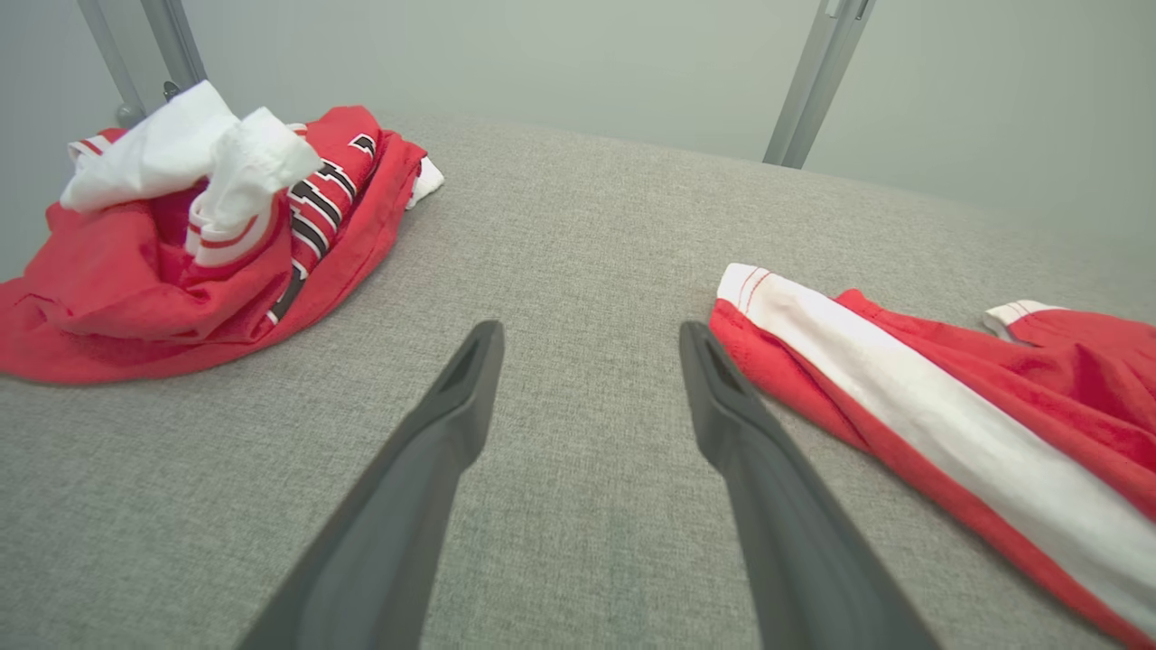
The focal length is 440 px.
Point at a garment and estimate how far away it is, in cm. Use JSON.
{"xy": [182, 276], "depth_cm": 16.6}
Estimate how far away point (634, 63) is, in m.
0.63
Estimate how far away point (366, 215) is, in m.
0.21
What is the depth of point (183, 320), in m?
0.15
